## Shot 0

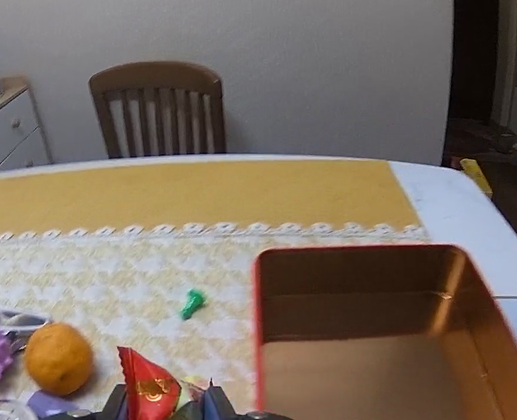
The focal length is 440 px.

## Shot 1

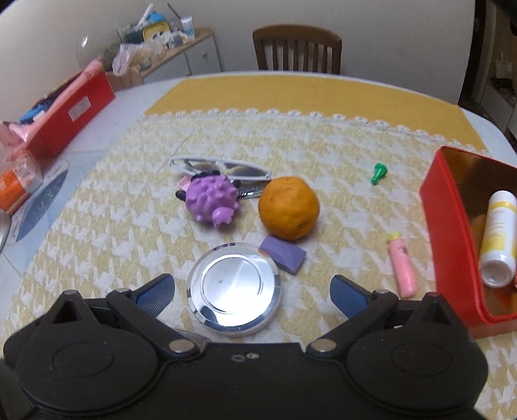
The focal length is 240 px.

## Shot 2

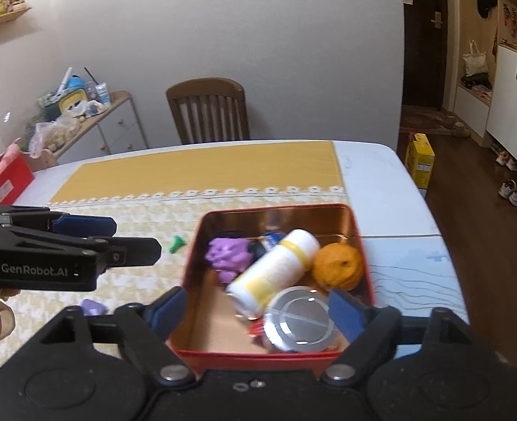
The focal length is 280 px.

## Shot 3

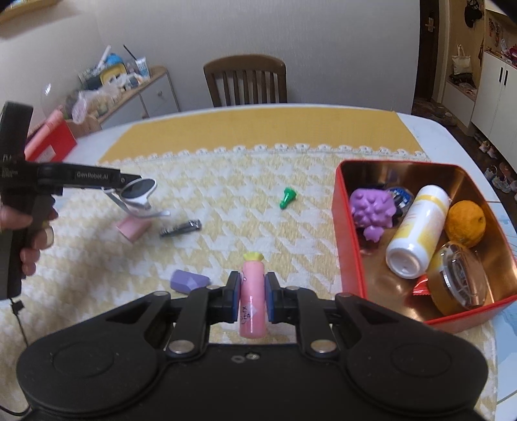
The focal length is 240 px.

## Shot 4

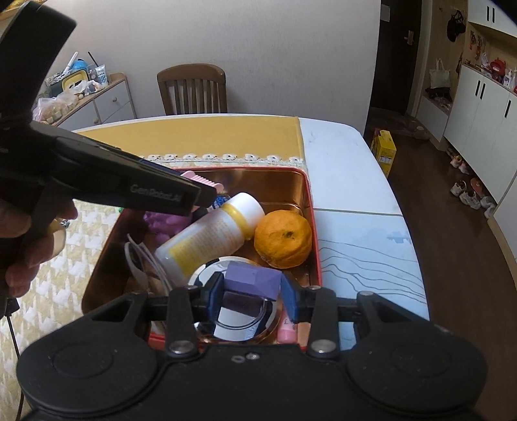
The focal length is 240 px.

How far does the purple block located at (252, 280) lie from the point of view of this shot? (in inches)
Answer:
In camera coordinates, the purple block located at (252, 280) has a depth of 5.4 inches.
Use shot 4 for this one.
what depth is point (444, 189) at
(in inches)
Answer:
From the lens, point (444, 189) is about 57.3 inches away.
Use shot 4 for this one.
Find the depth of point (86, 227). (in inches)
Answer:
Along the camera's viewing axis, point (86, 227) is 11.4 inches out.
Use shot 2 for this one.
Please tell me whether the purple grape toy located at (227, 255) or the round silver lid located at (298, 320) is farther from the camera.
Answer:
When the purple grape toy located at (227, 255) and the round silver lid located at (298, 320) are compared by camera distance, the farther is the purple grape toy.
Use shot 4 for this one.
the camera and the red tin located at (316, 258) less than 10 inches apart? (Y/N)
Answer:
Y
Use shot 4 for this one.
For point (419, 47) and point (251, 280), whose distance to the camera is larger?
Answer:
Of the two, point (419, 47) and point (251, 280), the farther is point (419, 47).
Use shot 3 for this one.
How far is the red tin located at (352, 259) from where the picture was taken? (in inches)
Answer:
The range from the camera to the red tin located at (352, 259) is 7.0 inches.
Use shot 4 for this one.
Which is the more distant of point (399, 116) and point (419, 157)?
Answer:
As for point (399, 116) and point (419, 157), the farther away is point (399, 116).
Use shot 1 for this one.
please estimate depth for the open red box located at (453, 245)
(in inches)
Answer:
In camera coordinates, the open red box located at (453, 245) has a depth of 5.9 inches.
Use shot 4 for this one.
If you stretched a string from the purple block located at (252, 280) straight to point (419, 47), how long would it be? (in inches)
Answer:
The purple block located at (252, 280) and point (419, 47) are 123.3 inches apart.
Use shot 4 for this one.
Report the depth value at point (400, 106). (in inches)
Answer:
The range from the camera to point (400, 106) is 90.8 inches.
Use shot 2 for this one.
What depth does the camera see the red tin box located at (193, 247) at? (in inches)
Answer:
The red tin box located at (193, 247) appears at a camera distance of 11.9 inches.
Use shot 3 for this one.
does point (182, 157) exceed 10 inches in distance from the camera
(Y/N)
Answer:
Y
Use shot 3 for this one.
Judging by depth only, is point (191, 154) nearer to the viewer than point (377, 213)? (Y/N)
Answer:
N
